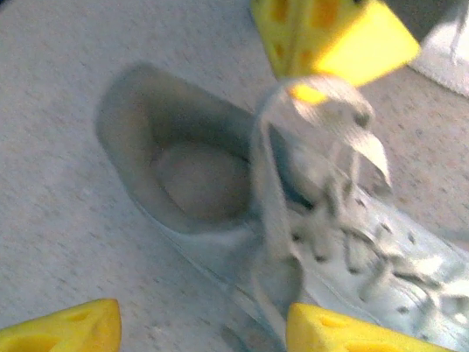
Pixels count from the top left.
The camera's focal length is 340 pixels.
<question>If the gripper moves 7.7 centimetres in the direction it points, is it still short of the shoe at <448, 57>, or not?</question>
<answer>yep</answer>
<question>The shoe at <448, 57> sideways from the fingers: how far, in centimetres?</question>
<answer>right 16.0 centimetres</answer>
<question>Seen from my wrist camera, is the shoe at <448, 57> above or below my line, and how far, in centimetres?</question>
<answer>up 5.4 centimetres</answer>
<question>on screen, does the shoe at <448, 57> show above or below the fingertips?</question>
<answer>above</answer>
